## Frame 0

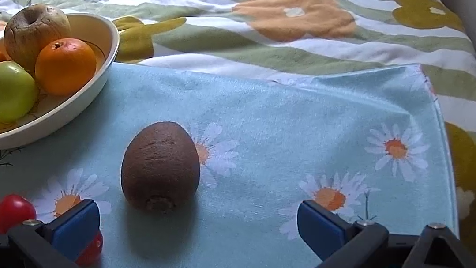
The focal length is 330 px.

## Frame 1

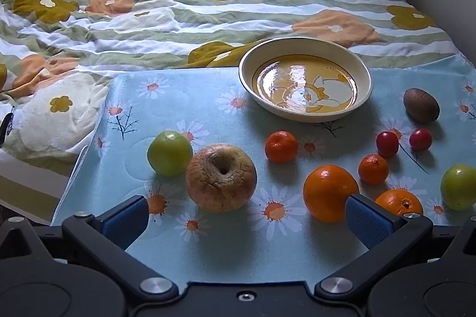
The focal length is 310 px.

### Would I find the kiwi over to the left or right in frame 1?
right

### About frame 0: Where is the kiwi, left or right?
left

